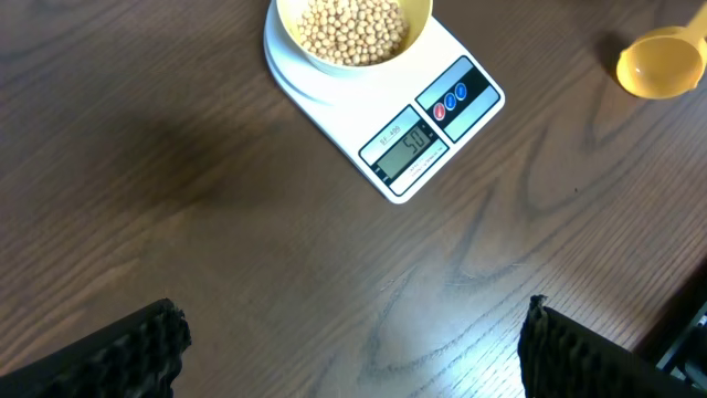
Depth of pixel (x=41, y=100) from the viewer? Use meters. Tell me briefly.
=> About 0.334m.
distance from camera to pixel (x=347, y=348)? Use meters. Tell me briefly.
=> The depth is 0.318m.
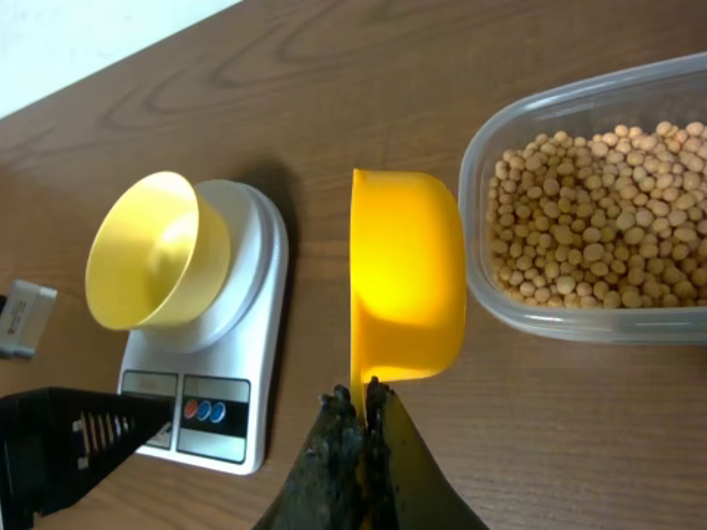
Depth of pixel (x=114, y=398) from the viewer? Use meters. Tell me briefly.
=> About 0.292m.
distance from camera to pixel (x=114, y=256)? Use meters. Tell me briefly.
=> The depth is 0.371m.
